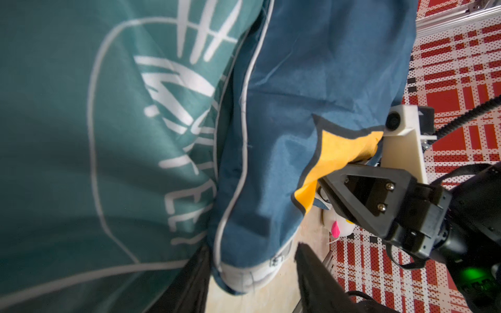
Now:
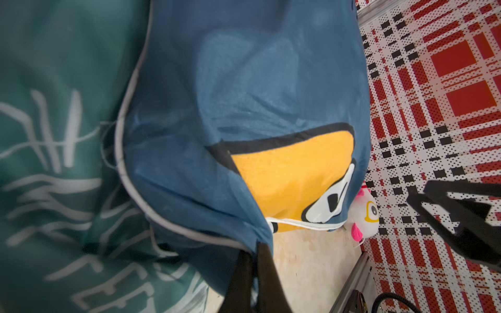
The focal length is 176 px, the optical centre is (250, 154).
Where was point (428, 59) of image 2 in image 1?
[423, 95]
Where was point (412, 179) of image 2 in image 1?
hidden
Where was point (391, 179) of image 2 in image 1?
hidden
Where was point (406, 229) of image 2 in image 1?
[370, 237]
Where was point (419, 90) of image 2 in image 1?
hidden
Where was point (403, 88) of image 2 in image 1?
hidden
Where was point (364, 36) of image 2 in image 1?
hidden
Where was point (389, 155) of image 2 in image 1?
hidden
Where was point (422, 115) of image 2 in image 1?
hidden
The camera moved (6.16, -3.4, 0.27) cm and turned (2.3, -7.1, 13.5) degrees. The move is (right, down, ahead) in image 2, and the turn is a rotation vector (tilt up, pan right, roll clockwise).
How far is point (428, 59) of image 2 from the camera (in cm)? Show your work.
In image 1: (423, 95)
Lens distortion: small, but non-square pixels can throw off triangulation
Estimated depth ~ 50.3 cm
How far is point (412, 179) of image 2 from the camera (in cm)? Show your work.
In image 1: hidden, so can't triangulate
Estimated depth ~ 51.8 cm
